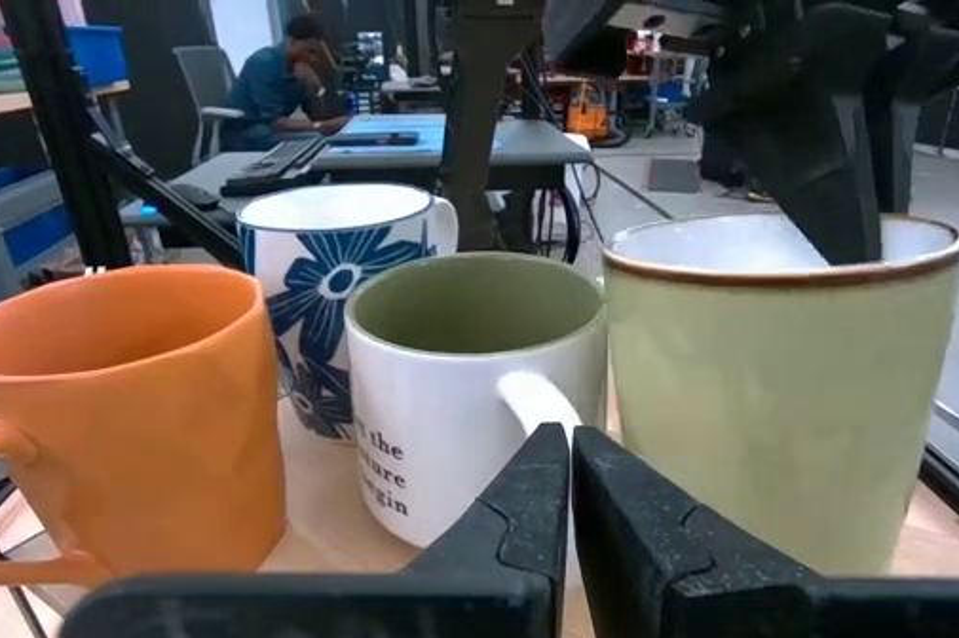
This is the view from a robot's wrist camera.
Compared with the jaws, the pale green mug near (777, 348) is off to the right.
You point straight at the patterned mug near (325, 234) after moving 7.9 centimetres left and 1.4 centimetres up.
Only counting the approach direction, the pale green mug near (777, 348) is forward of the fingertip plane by 3.0 centimetres.
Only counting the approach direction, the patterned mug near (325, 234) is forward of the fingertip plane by 13.1 centimetres.
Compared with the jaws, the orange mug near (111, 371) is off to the left.
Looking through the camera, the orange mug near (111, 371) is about 16.2 centimetres away.
